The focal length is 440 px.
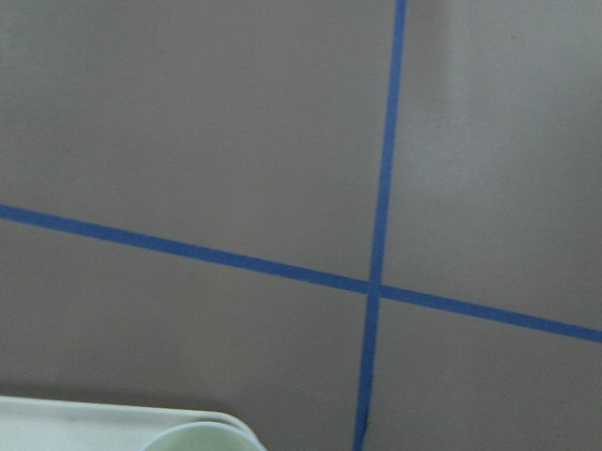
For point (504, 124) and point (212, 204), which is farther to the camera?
point (504, 124)

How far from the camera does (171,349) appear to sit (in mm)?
286

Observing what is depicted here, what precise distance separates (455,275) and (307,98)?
0.615 ft

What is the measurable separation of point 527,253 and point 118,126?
1.107ft

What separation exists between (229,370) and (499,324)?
0.206 m

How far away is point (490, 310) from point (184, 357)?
229mm

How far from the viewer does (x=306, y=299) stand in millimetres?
313

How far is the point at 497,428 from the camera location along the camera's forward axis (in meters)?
0.312

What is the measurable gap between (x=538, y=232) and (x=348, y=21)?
250 mm

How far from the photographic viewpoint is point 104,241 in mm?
299

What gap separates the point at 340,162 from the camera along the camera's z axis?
352 mm

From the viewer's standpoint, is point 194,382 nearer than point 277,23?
Yes

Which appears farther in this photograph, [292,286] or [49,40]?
[49,40]

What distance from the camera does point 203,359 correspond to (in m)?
0.288

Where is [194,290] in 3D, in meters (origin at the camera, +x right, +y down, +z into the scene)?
(-0.073, 0.043, 0.300)

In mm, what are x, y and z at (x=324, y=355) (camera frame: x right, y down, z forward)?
(16, 89, 304)

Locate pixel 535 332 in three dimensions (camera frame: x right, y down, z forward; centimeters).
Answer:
(18.2, 8.1, 34.0)

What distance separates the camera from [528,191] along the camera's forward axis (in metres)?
0.379

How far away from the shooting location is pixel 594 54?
1.470 ft

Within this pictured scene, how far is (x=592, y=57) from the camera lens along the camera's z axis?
446 millimetres

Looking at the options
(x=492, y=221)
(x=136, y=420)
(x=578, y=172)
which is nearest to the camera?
(x=136, y=420)

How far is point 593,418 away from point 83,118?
44.2cm

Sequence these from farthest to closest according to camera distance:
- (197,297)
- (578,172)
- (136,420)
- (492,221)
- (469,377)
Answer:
(578,172)
(492,221)
(469,377)
(197,297)
(136,420)
